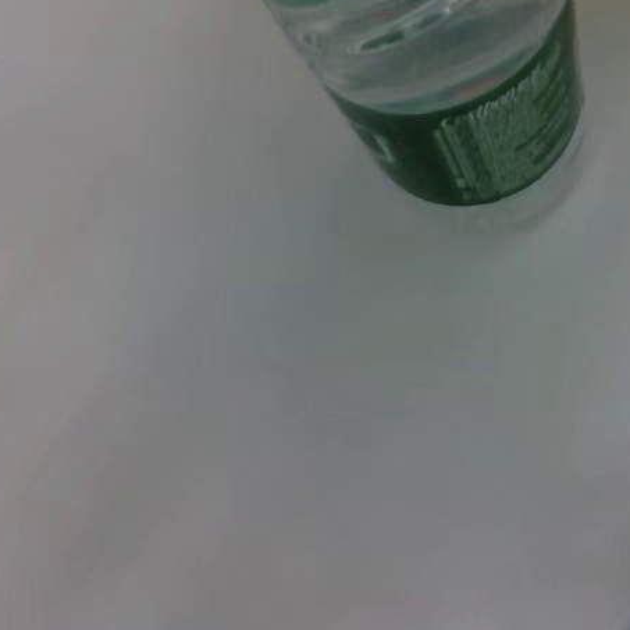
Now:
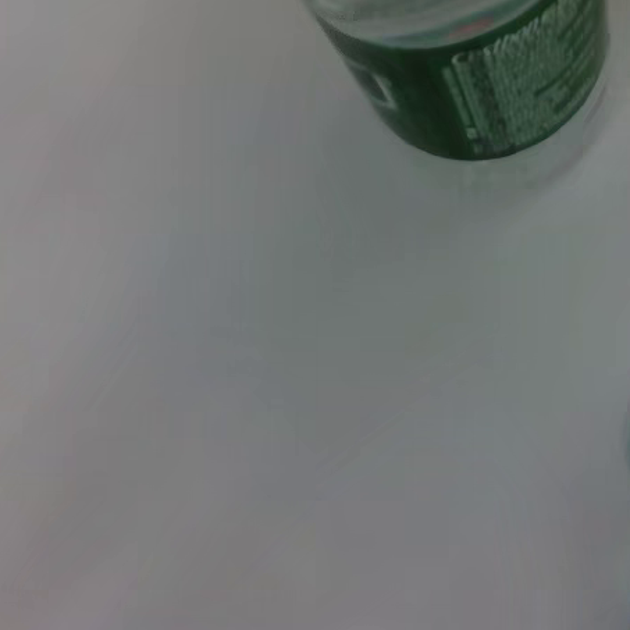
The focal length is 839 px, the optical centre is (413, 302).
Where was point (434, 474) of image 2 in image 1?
[430, 490]
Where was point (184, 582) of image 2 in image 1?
[201, 591]
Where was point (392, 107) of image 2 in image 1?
[391, 161]
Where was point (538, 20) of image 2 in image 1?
[515, 89]
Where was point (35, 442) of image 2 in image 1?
[64, 464]
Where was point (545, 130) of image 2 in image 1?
[527, 179]
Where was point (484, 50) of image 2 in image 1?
[469, 115]
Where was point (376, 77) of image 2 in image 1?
[376, 136]
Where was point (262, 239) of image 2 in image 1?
[273, 277]
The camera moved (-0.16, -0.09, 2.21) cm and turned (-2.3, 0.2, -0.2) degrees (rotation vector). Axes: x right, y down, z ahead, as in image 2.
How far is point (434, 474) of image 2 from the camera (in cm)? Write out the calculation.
In image 1: (430, 490)
Lens distortion: small
Corrected for the turn = (430, 490) rotated by (2.3, -0.2, 0.2) degrees = (426, 455)
Shift in y = 455 − 474 = -19 px
Pixels from centre = 455 − 302 = 153 px
Depth = (focal length × move down − pixels from centre × move ahead) ÷ shift = (839 × (-0.09) − 153 × 2.21) ÷ (-19) = (-75.51 − 338.13) ÷ (-19) = -413.64 ÷ (-19) = 21.8 cm
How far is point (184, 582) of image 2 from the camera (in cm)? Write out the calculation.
In image 1: (201, 591)
Lens distortion: small
Corrected for the turn = (201, 591) rotated by (2.3, -0.2, 0.2) degrees = (200, 553)
Shift in y = 553 − 582 = -29 px
Pixels from centre = 553 − 302 = 251 px
Depth = (focal length × move down − pixels from centre × move ahead) ÷ shift = (839 × (-0.09) − 251 × 2.21) ÷ (-29) = (-75.51 − 554.71) ÷ (-29) = -630.22 ÷ (-29) = 21.7 cm
